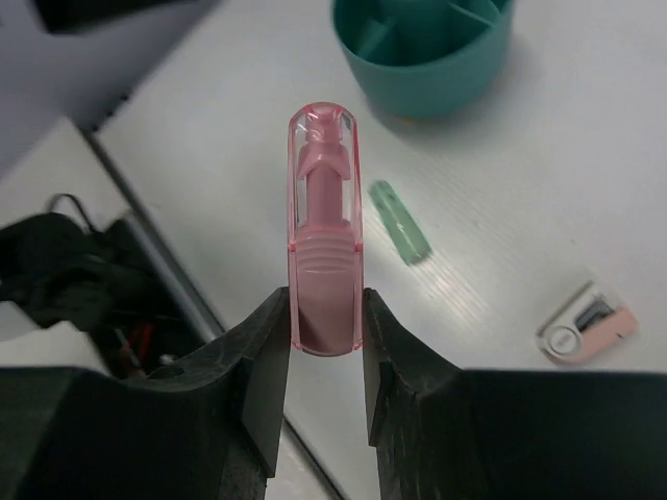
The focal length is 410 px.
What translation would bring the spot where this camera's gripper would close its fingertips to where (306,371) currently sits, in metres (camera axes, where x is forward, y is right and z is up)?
(0.224, -0.027, -0.095)

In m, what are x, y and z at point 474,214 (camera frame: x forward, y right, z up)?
(0.363, 0.117, 0.029)

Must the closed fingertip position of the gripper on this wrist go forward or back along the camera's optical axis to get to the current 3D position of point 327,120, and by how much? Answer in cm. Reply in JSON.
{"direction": "back", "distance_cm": 2.9}

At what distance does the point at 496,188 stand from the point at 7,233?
1.330 ft

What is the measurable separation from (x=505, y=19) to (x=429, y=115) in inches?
3.77

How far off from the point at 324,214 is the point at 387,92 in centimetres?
25.5

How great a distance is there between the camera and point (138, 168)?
49.9 centimetres

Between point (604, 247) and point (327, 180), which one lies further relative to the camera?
point (604, 247)

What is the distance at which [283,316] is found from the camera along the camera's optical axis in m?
0.119

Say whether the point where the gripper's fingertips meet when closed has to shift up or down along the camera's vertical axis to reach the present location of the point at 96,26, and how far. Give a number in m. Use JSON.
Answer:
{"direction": "up", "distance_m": 0.114}

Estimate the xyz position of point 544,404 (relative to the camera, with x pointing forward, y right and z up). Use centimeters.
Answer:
(3.2, 1.6, -1.2)

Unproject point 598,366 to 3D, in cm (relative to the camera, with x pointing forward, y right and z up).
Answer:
(30.7, 19.4, -9.0)

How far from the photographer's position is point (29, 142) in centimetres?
54.3

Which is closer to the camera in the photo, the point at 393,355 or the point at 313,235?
the point at 393,355

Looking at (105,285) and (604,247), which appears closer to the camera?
(604,247)

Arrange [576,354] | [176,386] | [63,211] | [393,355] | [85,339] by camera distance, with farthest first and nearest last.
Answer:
1. [63,211]
2. [85,339]
3. [576,354]
4. [393,355]
5. [176,386]

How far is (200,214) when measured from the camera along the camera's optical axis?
0.452m

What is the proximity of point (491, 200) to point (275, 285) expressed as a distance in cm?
21.7

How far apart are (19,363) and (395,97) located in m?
0.518

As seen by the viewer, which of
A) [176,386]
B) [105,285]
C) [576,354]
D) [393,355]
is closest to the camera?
[176,386]

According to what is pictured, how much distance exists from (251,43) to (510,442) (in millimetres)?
545

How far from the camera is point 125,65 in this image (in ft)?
1.809

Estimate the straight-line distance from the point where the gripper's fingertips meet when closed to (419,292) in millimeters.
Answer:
225

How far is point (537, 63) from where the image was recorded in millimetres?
380

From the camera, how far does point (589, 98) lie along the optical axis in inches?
14.07

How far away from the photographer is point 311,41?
46.5 centimetres

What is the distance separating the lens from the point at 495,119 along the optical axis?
0.378 metres
